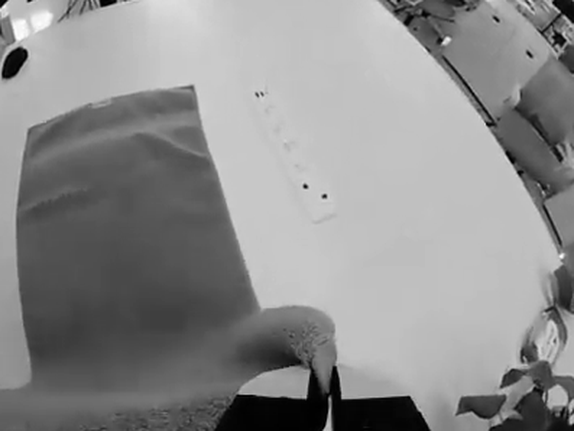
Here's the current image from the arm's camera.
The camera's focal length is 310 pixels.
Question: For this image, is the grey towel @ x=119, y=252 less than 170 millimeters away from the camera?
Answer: no

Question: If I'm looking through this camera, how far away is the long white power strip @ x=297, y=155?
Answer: around 487 millimeters

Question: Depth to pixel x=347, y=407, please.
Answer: around 76 millimeters

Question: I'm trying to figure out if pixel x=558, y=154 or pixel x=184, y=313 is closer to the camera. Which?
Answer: pixel x=184, y=313

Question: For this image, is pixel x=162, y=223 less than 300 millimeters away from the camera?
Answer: no

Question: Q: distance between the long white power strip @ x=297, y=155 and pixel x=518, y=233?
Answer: around 531 millimeters

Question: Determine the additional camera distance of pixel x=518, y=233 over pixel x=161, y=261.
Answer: around 179 millimeters

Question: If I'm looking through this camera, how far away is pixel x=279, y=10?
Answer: around 670 millimeters

